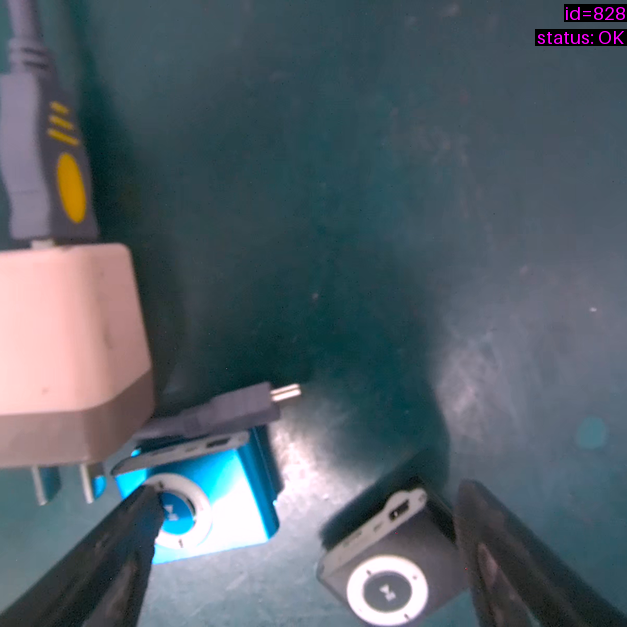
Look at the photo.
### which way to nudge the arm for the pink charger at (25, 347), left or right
Left.

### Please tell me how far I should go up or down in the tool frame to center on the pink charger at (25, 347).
4.8 cm up.

